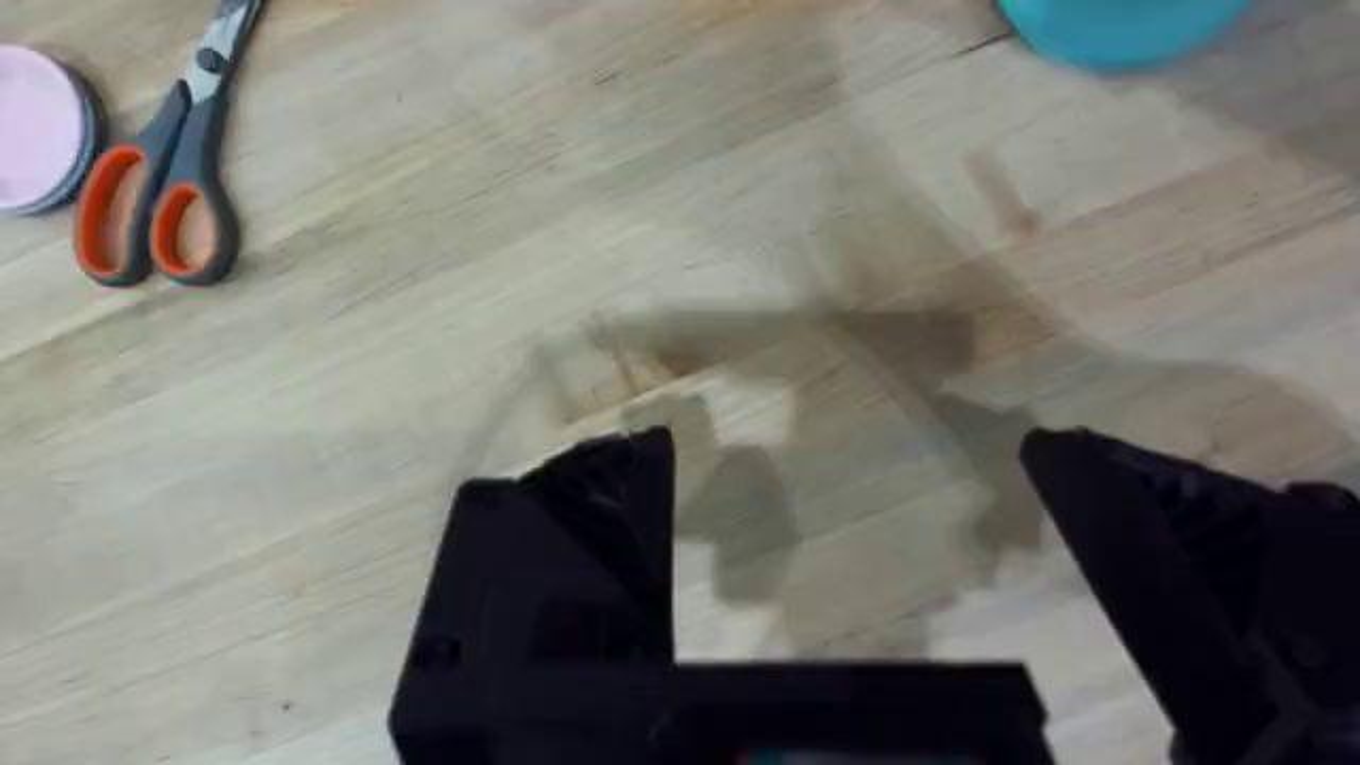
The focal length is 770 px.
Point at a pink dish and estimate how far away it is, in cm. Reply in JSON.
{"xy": [39, 128], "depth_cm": 37.7}
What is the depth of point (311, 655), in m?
0.375
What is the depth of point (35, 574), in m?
0.387
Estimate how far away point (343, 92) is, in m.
0.380
